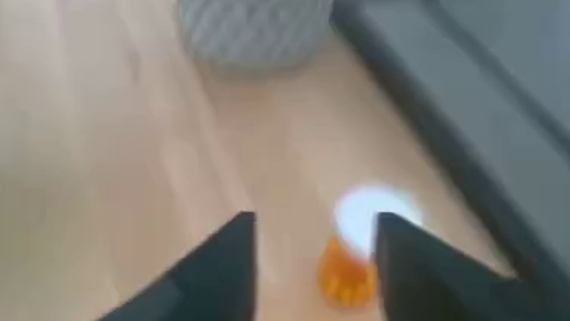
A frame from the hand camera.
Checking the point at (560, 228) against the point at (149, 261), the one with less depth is the point at (149, 261).
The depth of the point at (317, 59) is 444 millimeters.
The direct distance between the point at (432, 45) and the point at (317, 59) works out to 1867 millimeters.
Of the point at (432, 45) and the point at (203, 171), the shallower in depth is the point at (203, 171).
